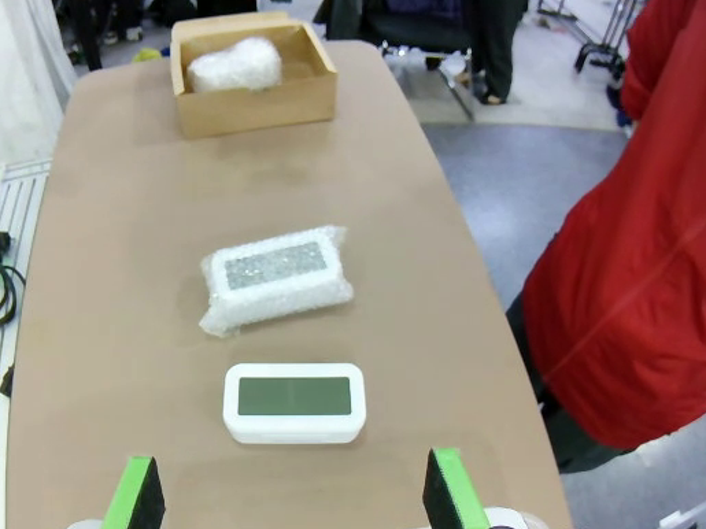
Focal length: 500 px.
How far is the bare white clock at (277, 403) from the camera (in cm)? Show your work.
Real size ≈ 13.5 cm
Edges: (224, 403), (365, 403)
Apparent size = 365 − 224 = 141 px
Depth = focal length × real size / apparent size = 500 × 13.5 / 141 = 47.9 cm
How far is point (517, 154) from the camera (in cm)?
205.9
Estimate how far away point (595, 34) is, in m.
2.756
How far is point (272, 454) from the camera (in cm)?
49.3
